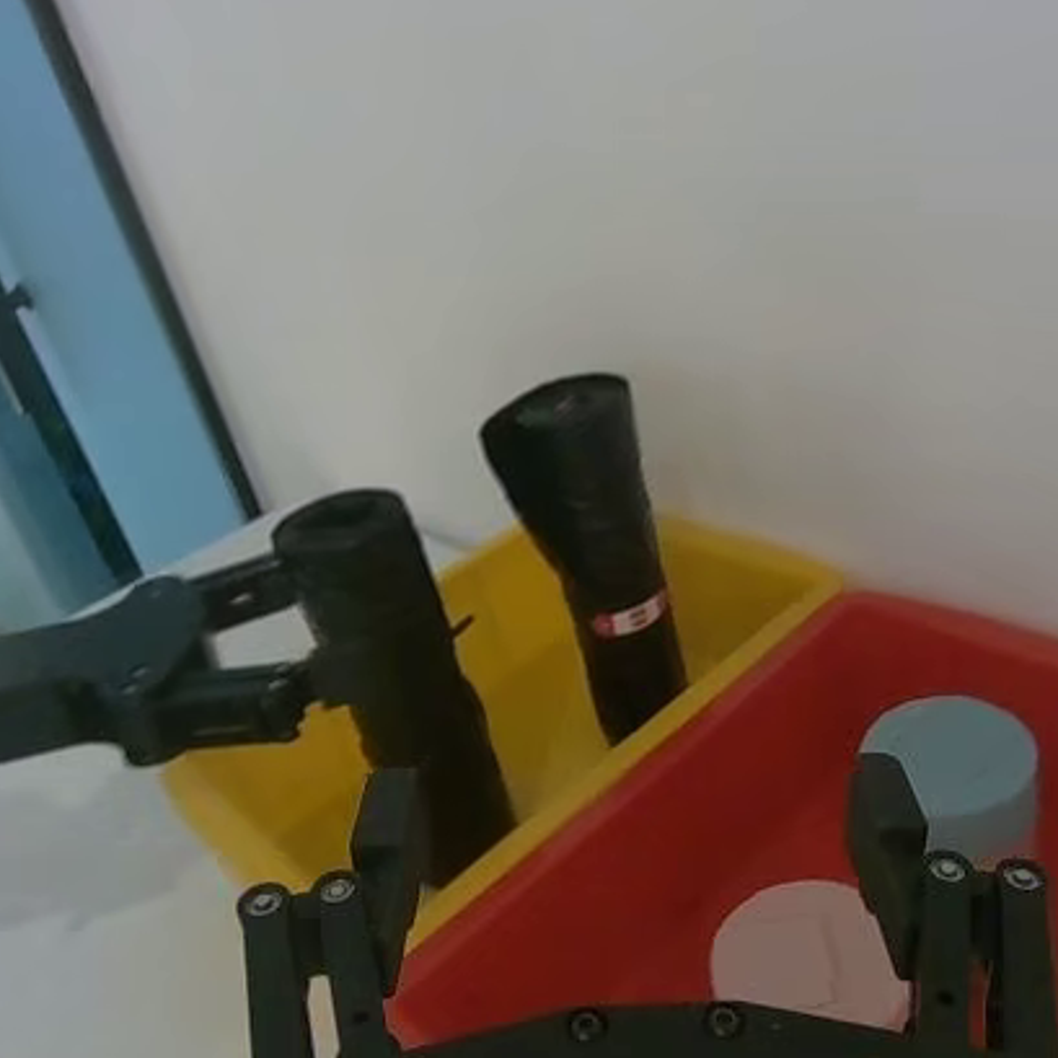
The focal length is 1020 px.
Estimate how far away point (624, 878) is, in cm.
34.1
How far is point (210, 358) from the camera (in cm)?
84.4
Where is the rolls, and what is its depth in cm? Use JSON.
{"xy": [397, 658], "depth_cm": 34.6}
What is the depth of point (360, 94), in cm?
51.1
